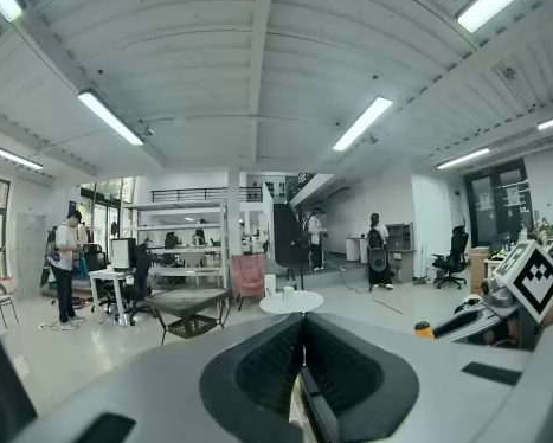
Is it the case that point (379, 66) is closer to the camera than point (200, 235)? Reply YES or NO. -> YES
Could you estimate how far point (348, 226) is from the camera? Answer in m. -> Along the camera's viewing axis, point (348, 226) is 5.61 m out.
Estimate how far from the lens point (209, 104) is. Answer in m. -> The depth at point (209, 104) is 2.15 m.
